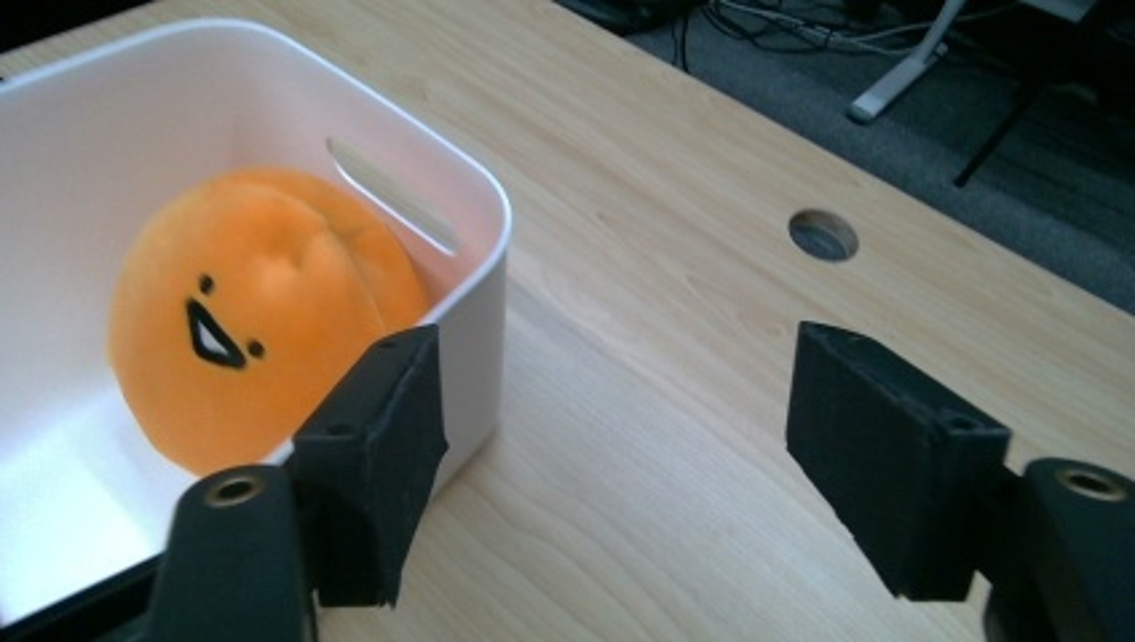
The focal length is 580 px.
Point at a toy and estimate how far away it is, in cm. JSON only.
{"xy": [255, 314], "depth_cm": 18.6}
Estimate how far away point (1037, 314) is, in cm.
38.4
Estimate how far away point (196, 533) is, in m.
0.058
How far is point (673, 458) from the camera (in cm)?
30.6
